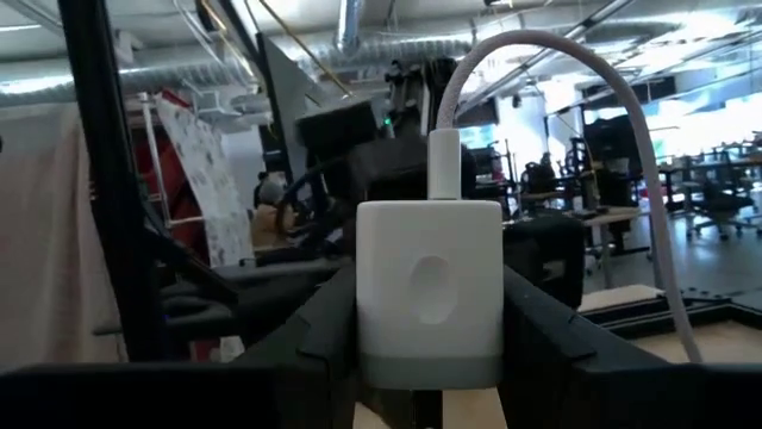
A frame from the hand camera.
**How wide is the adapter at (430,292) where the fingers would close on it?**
3.1 centimetres

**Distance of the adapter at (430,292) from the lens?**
8.3 centimetres

